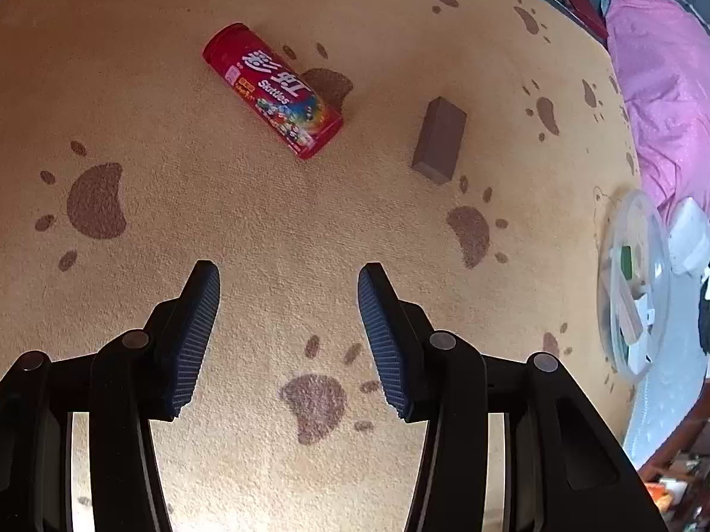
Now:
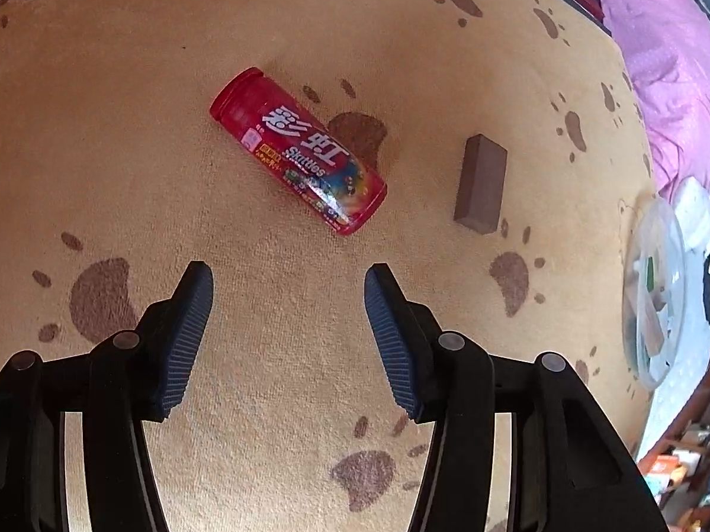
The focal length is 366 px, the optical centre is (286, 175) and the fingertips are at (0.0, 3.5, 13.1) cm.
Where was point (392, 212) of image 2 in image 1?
[351, 151]
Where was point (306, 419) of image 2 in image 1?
[259, 328]
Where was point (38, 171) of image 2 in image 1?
[56, 95]
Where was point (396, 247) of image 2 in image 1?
[354, 181]
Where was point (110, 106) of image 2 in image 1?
[124, 49]
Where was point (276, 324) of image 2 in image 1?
[239, 231]
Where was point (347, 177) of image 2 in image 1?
[307, 107]
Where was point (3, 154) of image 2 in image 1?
[29, 81]
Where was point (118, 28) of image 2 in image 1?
out of view
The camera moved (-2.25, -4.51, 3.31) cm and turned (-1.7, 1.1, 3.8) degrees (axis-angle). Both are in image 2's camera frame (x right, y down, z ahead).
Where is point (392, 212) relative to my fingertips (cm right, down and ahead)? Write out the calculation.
Same point in image 1: (351, 151)
Lens distortion: small
With the camera's turn undone = (351, 151) rotated by (1.7, -1.1, -3.8) degrees = (342, 136)
Parallax in y = 136 - 212 = -76 px
Pixels from centre = 136 - 175 = -39 px
Depth = (focal length * move down - pixels from centre * move ahead) / parallax = (366 * (-4.51) - (-39) * 3.31) / (-76) = (-1650.66 - (-129.09)) / (-76) = -1521.57 / (-76) = 20.0 cm
Right of the camera ~ 6.0 cm
Down from the camera ~ 2.1 cm
From the fingertips = (right, down, depth) - fingertips = (6.0, 2.1, 20.0) - (0.0, 3.5, 13.1) = (6.0, -1.4, 6.9) cm
Between the fingers? no
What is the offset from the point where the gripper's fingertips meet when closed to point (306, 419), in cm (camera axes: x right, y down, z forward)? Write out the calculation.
Same point in image 1: (259, 328)
Lens distortion: too large to triangulate
Depth by eye ~ 15.4 cm
Right of the camera ~ 1.0 cm
Down from the camera ~ 12.3 cm
From the fingertips = (right, down, depth) - fingertips = (1.0, 12.3, 15.4) - (0.0, 3.5, 13.1) = (1.0, 8.8, 2.3) cm
Between the fingers? no
